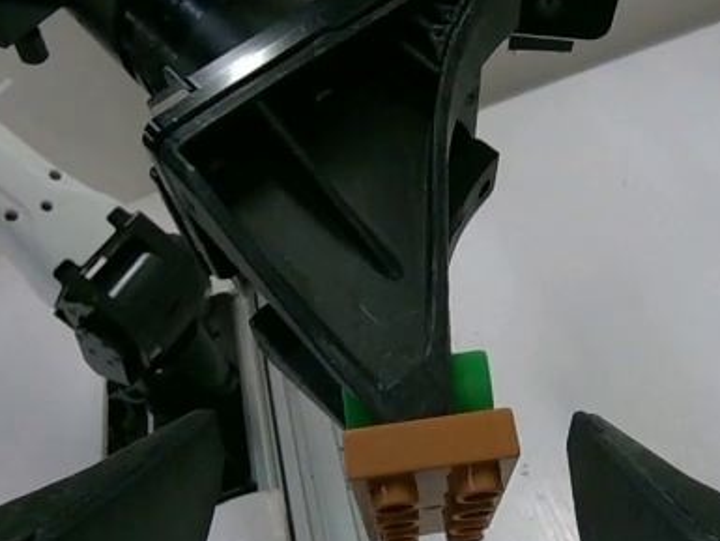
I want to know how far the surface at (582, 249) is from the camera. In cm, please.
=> 54.1
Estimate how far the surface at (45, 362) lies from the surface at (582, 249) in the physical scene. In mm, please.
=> 453
